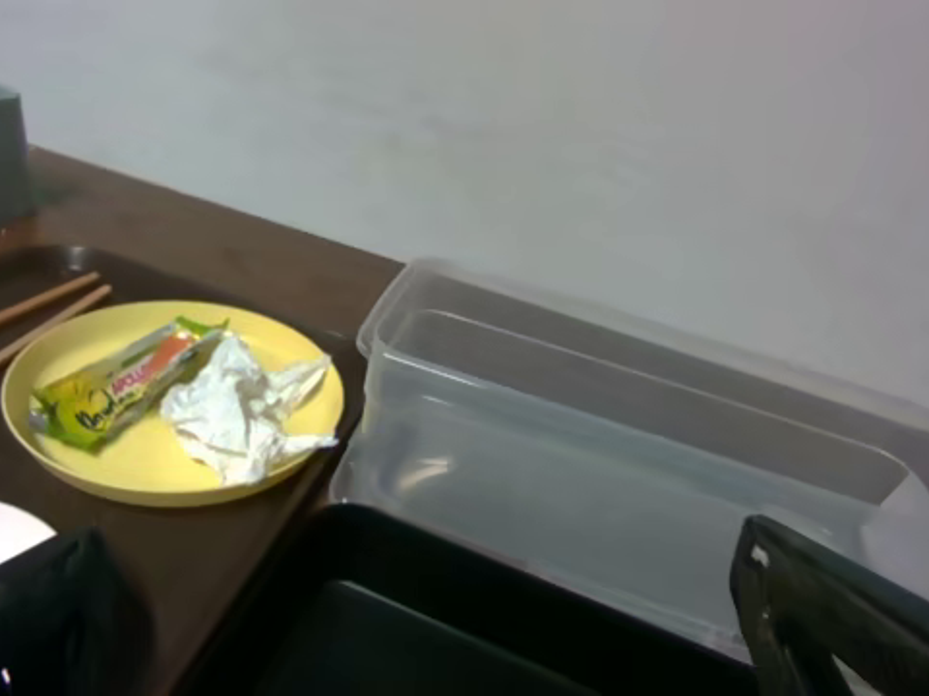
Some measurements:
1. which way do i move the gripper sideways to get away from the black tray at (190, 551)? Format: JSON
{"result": "right"}
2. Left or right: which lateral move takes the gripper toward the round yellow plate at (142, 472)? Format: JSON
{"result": "left"}
